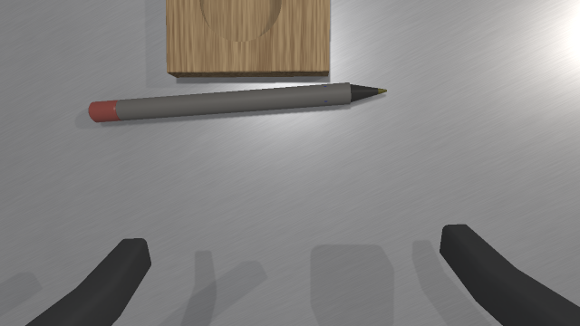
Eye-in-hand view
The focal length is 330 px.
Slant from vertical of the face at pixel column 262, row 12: 90 deg
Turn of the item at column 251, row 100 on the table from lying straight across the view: 4 deg
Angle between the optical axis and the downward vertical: 4 deg
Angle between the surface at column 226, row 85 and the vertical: 90 deg
